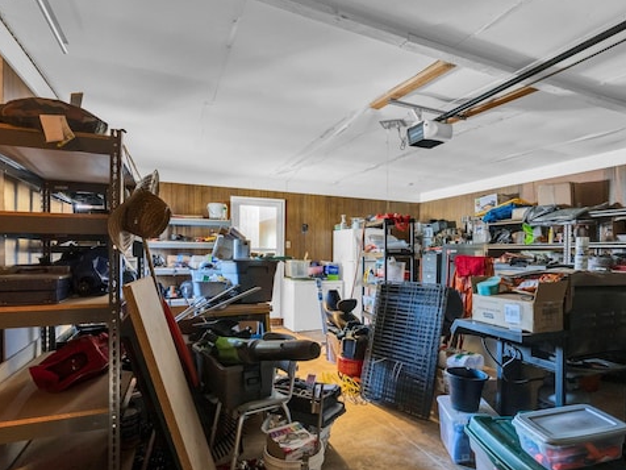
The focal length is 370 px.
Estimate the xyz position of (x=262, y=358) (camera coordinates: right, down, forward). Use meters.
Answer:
(-0.22, 0.54, 1.59)

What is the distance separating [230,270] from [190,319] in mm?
492

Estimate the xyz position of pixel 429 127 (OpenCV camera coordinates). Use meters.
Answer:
(1.00, -0.91, 3.11)

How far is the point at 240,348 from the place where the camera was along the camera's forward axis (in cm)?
164

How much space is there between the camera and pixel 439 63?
2.38 meters

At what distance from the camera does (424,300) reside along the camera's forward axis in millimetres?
2918

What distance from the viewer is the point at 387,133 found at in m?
3.86

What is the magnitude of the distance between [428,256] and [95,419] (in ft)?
15.5

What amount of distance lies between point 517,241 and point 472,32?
11.5ft

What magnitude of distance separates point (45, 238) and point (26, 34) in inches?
45.9

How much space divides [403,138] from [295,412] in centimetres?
290

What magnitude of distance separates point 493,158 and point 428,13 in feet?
10.7

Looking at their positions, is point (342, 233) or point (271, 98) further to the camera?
point (342, 233)

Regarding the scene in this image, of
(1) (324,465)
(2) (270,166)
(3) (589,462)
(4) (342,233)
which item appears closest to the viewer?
(3) (589,462)

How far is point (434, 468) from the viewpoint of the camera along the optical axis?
200 centimetres

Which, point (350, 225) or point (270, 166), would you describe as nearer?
point (270, 166)

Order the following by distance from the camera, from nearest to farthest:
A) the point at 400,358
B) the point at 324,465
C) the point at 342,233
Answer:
1. the point at 324,465
2. the point at 400,358
3. the point at 342,233

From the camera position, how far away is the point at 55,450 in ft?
6.92

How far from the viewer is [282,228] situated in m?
6.35

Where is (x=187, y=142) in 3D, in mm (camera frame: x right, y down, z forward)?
(-1398, -1025, 4259)

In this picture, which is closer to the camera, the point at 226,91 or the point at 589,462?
the point at 589,462

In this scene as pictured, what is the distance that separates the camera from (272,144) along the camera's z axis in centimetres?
428

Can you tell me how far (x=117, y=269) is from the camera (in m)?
1.47
